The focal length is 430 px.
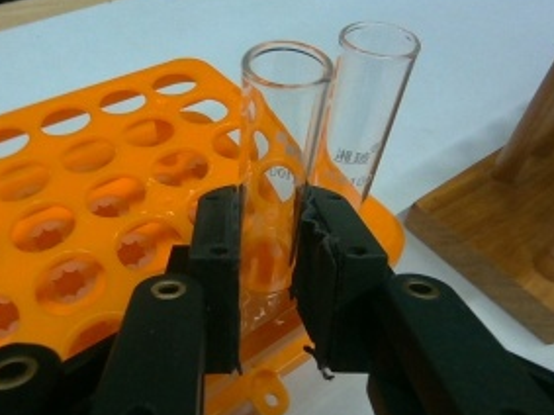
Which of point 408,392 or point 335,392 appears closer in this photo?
point 408,392

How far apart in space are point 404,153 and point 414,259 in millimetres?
67

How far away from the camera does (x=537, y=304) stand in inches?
6.14

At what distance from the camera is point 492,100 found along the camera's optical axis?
0.265m

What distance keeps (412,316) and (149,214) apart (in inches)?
3.17

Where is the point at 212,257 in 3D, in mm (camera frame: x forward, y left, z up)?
(74, 11, -9)

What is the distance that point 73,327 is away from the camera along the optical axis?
0.309 feet

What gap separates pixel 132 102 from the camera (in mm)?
175

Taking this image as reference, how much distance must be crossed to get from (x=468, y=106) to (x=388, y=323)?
8.83 inches

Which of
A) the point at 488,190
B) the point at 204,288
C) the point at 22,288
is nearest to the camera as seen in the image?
the point at 204,288

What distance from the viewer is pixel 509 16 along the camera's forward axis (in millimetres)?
346

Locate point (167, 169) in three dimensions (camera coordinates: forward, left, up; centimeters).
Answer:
(13.7, 3.6, 1.3)

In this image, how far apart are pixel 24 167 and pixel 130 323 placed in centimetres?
9.7

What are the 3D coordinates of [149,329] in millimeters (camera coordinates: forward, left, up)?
(60, 19, -18)

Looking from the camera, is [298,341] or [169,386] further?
[298,341]

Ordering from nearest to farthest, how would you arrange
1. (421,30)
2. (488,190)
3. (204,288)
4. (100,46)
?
(204,288), (488,190), (100,46), (421,30)

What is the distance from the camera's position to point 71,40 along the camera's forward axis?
27.8cm

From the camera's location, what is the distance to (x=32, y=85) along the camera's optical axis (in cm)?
24.0

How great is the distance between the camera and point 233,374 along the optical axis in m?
0.117

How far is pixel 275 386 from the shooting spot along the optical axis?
122 mm

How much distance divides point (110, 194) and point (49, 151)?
30mm

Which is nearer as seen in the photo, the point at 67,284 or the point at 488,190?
the point at 67,284

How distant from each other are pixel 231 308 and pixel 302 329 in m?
0.029
